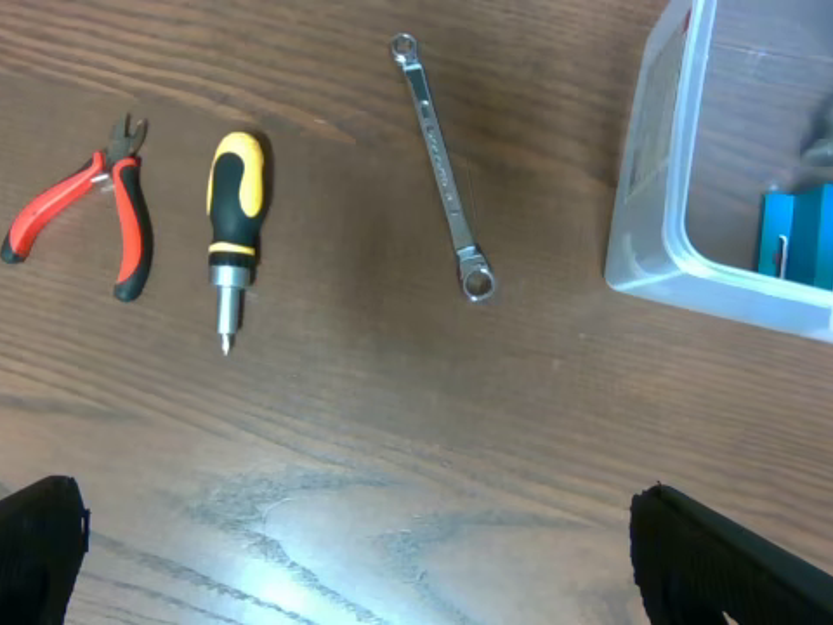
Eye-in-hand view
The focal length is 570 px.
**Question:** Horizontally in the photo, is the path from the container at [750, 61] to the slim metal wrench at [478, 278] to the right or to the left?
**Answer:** left

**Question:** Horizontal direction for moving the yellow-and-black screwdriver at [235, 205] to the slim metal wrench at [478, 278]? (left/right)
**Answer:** right

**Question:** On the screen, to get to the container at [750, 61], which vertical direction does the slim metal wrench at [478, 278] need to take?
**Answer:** up

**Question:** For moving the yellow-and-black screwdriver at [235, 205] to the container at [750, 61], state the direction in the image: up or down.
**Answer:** up

